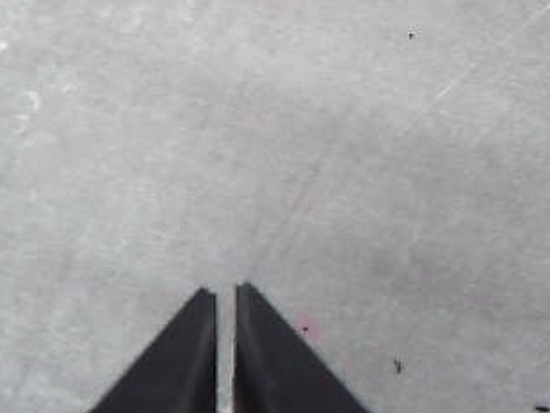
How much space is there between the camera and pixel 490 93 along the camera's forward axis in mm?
361

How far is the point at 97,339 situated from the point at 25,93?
121mm

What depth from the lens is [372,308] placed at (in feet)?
1.073

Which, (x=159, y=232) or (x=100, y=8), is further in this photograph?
(x=100, y=8)

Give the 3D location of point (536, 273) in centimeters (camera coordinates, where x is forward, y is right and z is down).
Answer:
(33.1, 10.3, 2.6)

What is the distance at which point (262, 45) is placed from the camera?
0.372 m

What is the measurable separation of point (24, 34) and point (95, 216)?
103 millimetres

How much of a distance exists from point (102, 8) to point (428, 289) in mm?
200

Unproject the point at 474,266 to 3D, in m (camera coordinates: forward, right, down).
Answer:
(0.333, 0.079, 0.023)

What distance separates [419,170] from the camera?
34.8 centimetres

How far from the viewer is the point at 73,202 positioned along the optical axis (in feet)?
1.131

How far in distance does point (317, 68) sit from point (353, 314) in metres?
0.113

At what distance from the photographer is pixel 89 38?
37.5cm

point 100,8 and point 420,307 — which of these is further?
point 100,8

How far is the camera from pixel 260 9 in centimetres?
38.0

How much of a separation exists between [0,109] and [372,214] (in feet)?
0.573

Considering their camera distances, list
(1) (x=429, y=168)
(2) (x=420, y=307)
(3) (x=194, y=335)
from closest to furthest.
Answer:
(3) (x=194, y=335) < (2) (x=420, y=307) < (1) (x=429, y=168)

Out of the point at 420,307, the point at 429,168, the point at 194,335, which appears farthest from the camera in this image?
the point at 429,168

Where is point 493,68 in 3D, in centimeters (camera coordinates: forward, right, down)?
(36.6, 9.8, -6.2)

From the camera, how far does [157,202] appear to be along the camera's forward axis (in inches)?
13.55

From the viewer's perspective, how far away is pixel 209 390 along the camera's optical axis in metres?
0.104

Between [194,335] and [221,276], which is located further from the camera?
[221,276]

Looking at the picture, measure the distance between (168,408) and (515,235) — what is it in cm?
27.1
